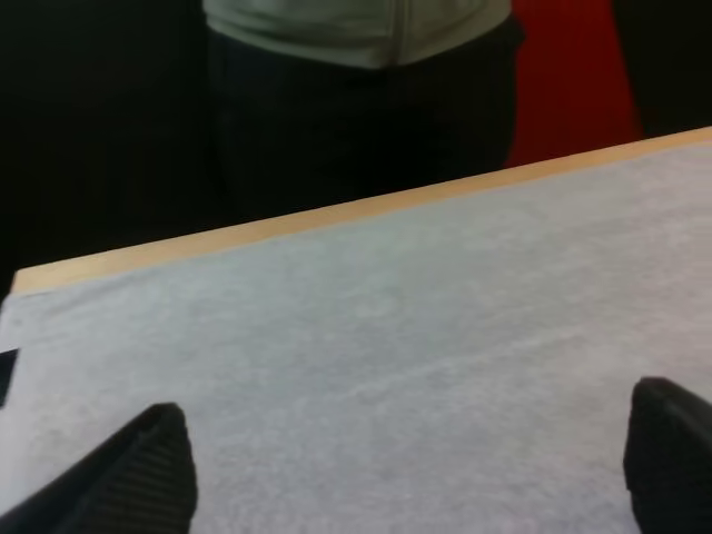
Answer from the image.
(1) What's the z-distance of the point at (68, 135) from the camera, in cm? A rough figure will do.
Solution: 96
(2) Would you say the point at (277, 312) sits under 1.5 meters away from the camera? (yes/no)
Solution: Yes
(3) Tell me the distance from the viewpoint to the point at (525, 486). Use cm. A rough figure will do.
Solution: 44
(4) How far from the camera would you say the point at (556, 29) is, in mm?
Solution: 1009
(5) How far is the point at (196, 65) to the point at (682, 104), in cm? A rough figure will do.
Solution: 74
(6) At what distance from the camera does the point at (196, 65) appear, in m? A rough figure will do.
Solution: 0.90
